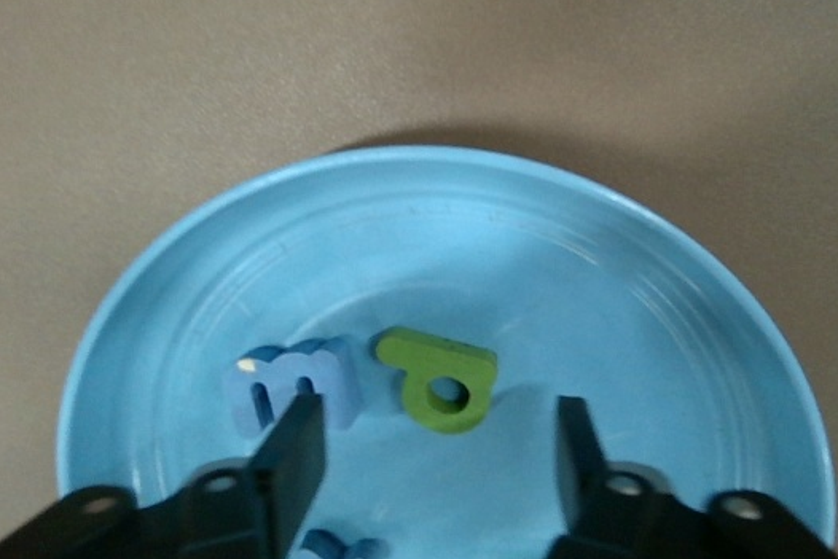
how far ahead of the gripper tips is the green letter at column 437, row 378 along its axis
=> 0.2 inches
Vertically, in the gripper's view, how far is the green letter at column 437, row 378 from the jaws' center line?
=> 0.7 inches up
